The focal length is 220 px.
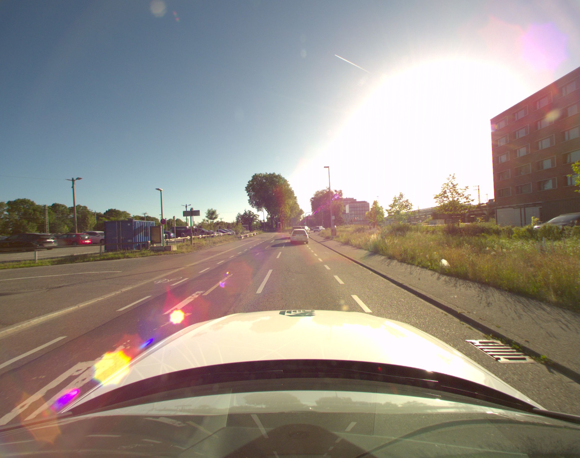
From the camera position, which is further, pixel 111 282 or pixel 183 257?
pixel 183 257

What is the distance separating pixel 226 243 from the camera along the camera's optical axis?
24994mm

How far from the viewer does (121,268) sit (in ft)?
33.9

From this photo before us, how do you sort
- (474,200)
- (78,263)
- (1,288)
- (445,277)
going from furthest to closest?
1. (474,200)
2. (78,263)
3. (1,288)
4. (445,277)

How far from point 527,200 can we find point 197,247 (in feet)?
159

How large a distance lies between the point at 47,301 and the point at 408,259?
37.8 feet

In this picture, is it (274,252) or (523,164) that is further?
(523,164)

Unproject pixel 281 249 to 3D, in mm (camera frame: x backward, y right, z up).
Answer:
(-16453, -979, -1615)

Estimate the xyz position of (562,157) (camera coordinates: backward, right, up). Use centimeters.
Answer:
(-2954, 3658, 943)

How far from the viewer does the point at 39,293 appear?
644 centimetres

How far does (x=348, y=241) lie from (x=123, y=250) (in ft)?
57.0

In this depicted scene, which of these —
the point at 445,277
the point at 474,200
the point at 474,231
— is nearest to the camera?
the point at 445,277

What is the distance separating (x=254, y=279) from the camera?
6.78 metres

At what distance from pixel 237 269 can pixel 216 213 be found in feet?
70.4

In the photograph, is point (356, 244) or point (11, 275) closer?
point (11, 275)

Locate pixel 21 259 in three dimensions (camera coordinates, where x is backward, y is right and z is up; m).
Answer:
(-13.97, -17.54, -2.04)

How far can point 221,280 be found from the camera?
22.5 ft

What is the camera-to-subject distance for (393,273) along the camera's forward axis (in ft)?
23.0

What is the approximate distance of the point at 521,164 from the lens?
35093mm

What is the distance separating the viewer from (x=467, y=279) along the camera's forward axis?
582 centimetres

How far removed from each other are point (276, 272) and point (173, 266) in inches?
247

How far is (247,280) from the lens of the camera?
663 cm

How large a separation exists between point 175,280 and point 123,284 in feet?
5.58
